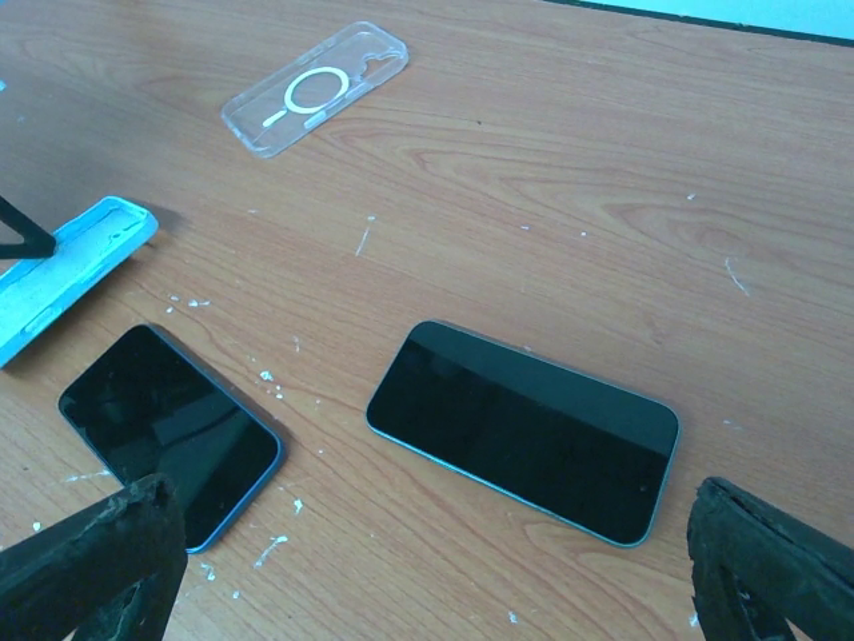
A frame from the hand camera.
Which horizontal direction in the frame leads the light blue case seen at column 40, row 287 to the phone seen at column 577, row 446?
[A] right
[B] left
A
Quick one: the phone narrower than 10 cm?
[A] Yes
[B] No
A
which way does the phone move in the image to get to the light blue case seen at column 40, row 287, up or down?
[A] down
[B] up
B
